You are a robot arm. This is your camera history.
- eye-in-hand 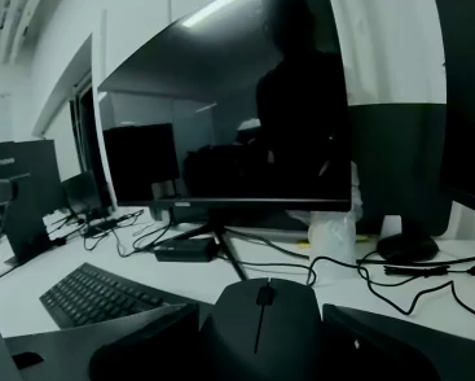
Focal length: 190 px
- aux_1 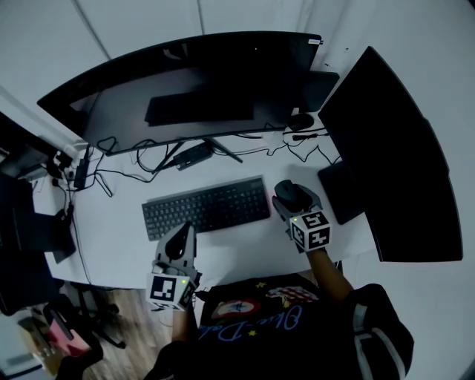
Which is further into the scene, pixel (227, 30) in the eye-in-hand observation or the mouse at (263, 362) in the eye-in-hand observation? pixel (227, 30) in the eye-in-hand observation
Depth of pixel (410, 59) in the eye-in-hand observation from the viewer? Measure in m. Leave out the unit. 0.293
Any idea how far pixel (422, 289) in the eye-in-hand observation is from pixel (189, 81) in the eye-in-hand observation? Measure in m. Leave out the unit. 0.480
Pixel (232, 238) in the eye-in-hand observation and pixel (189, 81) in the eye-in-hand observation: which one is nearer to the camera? pixel (189, 81) in the eye-in-hand observation
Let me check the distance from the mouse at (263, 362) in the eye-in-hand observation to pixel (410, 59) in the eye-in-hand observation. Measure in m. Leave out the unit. 0.562
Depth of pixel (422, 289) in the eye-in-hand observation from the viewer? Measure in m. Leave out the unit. 0.175
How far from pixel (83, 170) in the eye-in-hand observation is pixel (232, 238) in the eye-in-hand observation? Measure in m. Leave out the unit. 1.709
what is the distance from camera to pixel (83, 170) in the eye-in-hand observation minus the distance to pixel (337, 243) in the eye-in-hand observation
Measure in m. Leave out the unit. 1.231
